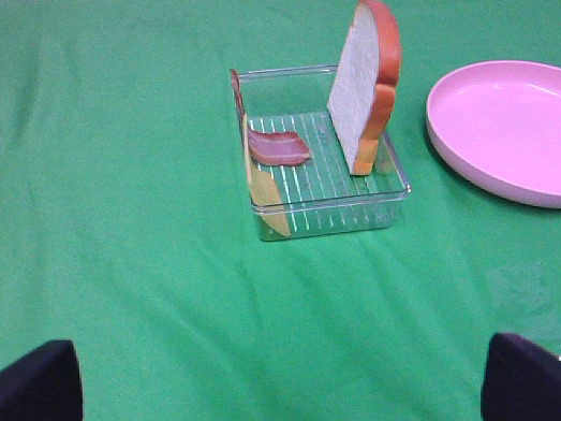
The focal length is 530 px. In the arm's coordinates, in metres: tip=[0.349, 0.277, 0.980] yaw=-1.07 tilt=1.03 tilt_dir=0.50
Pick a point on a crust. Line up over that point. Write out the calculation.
Crust: pixel (386, 26)
Spot straight below the gripper: below the picture
Offset right in the picture ≈ 0.089 m
Offset up in the picture ≈ 0.352 m
Picture right, in the arm's axes = (cos(yaw), sin(yaw)) = (cos(-1.07), sin(-1.07)) = (0.480, -0.877)
Picture up, in the arm's axes = (-sin(yaw), cos(yaw)) = (0.877, 0.480)
Move = offset right × picture right + offset up × picture up = 0.089 × (0.480, -0.877) + 0.352 × (0.877, 0.480) = (0.351, 0.091) m
New position = tip + move = (0.349, 0.277) + (0.351, 0.091) = (0.700, 0.368) m
Length of the move = √(0.351² + 0.091²) = 0.363 m
Lined up before the move (within 0.02 m)? 0.363 ≥ 0.02, so no
